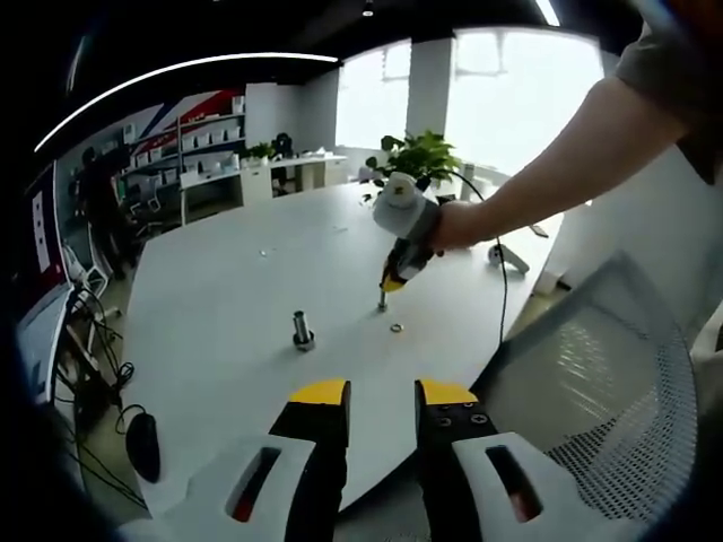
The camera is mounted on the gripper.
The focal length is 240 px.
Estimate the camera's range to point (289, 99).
441.3 centimetres

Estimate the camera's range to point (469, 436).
6.4 centimetres

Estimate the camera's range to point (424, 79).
224.2 centimetres

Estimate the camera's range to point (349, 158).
398.7 centimetres

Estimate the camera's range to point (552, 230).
100.4 centimetres

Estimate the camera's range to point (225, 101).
352.5 centimetres

